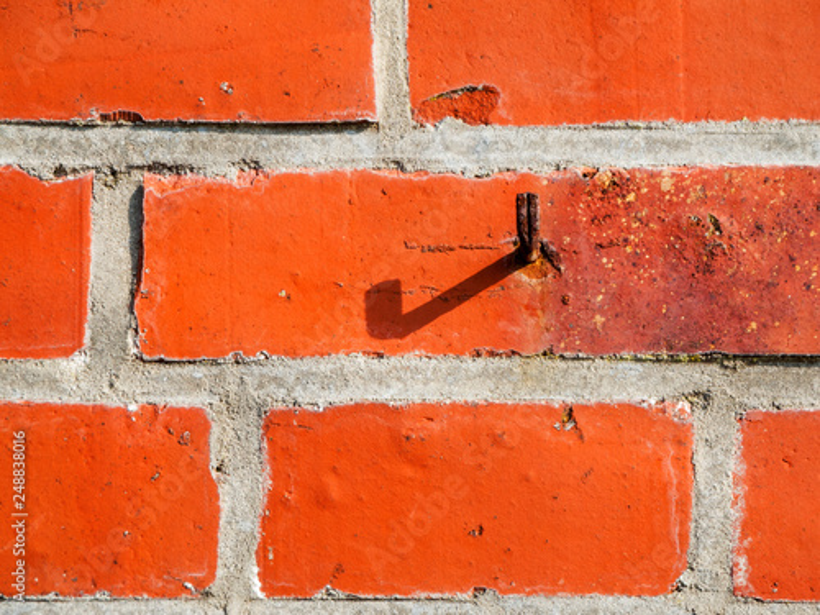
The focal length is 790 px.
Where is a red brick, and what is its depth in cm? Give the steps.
Position in the image: (476, 499)
Edge pixels: (266, 505), (689, 492)
Size in the image = sqrt((689 - 266)^2 + (505 - 492)^2) = 423 px
True size ≈ 12.1 cm
Distance = focal length * true size / size in the image = 790 * 12.1 / 423 = 22.6 cm
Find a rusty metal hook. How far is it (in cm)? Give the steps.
Position in the image: (528, 225)
Edge pixels: (527, 192), (530, 261)
Size in the image = sqrt((530 - 527)^2 + (261 - 192)^2) = 69 px
True size ≈ 1.7 cm
Distance = focal length * true size / size in the image = 790 * 1.7 / 69 = 19.5 cm
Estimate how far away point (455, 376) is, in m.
0.223
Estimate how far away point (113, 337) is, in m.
0.225
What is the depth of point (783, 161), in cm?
22.2
